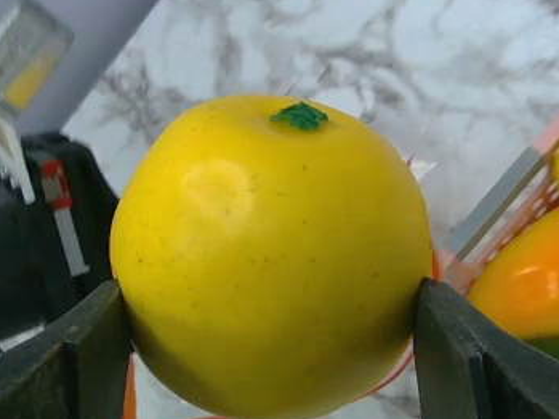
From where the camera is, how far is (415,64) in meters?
0.519

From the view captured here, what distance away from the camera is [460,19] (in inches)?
20.17

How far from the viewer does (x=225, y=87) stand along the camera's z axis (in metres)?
0.605

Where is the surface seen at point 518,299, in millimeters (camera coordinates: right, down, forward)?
(144, 55, 374)

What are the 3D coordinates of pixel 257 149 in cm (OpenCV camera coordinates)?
(-0.4, -1.1, 12.1)

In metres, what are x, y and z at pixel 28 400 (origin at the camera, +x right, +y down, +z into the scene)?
(-0.033, 0.025, 0.084)

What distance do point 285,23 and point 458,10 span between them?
16.2 centimetres

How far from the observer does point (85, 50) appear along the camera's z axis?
0.698 meters

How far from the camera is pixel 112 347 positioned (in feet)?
0.401

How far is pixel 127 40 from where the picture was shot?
0.725 meters

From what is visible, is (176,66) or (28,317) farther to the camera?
(176,66)

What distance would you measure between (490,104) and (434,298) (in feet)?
1.278

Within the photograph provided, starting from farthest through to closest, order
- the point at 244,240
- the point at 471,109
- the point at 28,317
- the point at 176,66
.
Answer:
1. the point at 176,66
2. the point at 471,109
3. the point at 28,317
4. the point at 244,240

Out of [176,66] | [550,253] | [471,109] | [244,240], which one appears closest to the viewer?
[244,240]

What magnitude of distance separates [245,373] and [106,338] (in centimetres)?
2.7

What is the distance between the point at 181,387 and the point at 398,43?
0.454 m

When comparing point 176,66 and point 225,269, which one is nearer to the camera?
point 225,269

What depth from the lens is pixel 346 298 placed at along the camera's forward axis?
0.395 feet

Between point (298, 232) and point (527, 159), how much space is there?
296 mm

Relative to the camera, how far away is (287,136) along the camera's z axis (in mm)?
124

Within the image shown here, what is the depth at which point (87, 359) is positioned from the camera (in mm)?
107

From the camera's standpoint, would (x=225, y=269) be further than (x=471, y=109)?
No

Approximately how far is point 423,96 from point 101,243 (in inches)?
12.63
